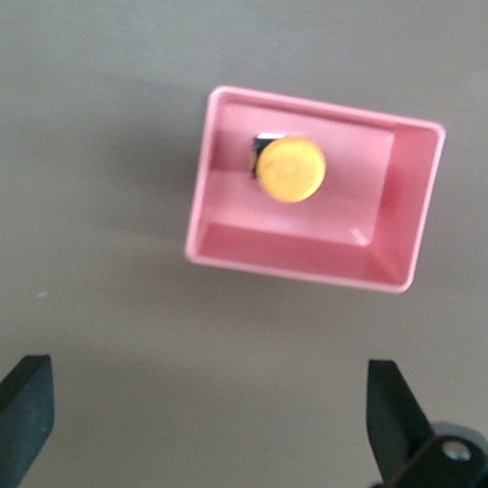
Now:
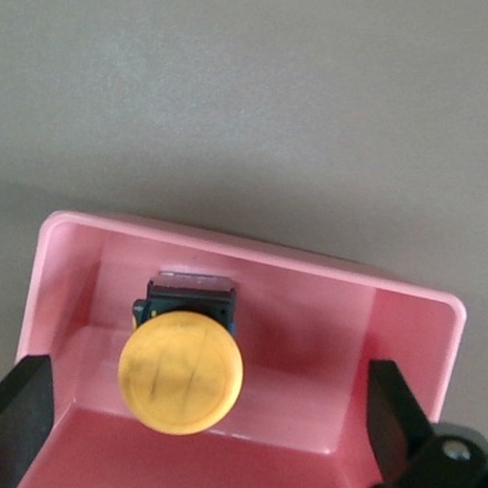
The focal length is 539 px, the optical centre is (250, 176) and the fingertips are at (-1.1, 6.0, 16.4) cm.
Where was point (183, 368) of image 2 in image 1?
[294, 163]
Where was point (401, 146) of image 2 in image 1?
[406, 47]
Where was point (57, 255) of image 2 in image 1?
[215, 114]
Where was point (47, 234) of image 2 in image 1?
[215, 99]
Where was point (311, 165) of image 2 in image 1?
[349, 61]
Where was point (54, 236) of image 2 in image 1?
[216, 101]
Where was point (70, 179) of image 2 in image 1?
[199, 79]
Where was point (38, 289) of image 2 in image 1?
[210, 130]
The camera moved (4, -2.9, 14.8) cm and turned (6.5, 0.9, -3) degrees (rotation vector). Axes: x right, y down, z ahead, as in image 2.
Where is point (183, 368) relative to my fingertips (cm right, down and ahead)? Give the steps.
Same point in image 1: (294, 163)
Lens distortion: small
Without the rotation = (294, 163) rotated by (-6.5, -0.9, 3) degrees = (285, 226)
Shift in y = 226 - 368 = -142 px
Pixels from centre = 226 - 176 = 50 px
Depth = (focal length * move down - pixels from centre * move ahead) / shift = (539 * (-2.9) - 50 * 14.8) / (-142) = (-1563.1 - 740) / (-142) = -2303.1 / (-142) = 16.2 cm
Right of the camera = (x - centre x) * depth / focal length = (183 - 250) * 16.2 / 539 = -2.0 cm
Down from the camera = (y - centre y) * depth / focal length = (368 - 176) * 16.2 / 539 = 5.8 cm
Offset = (right, down, depth) - fingertips = (-2.0, 5.8, 16.2) - (-1.1, 6.0, 16.4) = (-0.9, -0.2, -0.2) cm
If I closed now, would that point be between the fingertips? yes
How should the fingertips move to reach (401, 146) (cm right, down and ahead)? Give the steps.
Same point in image 1: (406, 47)
Lens distortion: small
Without the rotation = (406, 47) rotated by (-6.5, -0.9, 3) degrees = (399, 118)
Shift in y = 118 - 146 = -28 px
Pixels from centre = 118 - 176 = -58 px
Depth = (focal length * move down - pixels from centre * move ahead) / shift = (539 * (-2.9) - (-58) * 14.8) / (-28) = (-1563.1 - (-858.4)) / (-28) = -704.7 / (-28) = 25.2 cm
Right of the camera = (x - centre x) * depth / focal length = (401 - 250) * 25.2 / 539 = 7.1 cm
Down from the camera = (y - centre y) * depth / focal length = (146 - 176) * 25.2 / 539 = -1.4 cm
Offset = (right, down, depth) - fingertips = (7.1, -1.4, 25.2) - (-1.1, 6.0, 16.4) = (8.2, -7.4, 8.8) cm
If I closed now, would that point be between the fingertips? no
